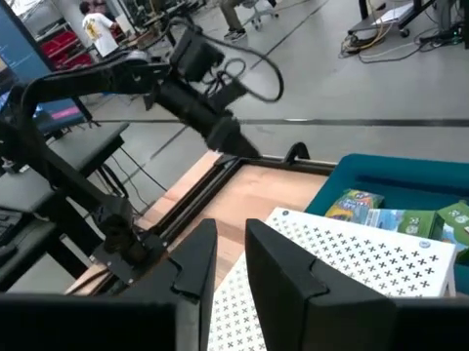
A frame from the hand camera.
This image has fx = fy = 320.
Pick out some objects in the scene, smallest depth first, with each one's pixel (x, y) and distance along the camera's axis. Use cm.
white patterned box: [392, 264], 33.4 cm
green snack box: [426, 224], 42.6 cm
green snack box: [354, 206], 54.8 cm

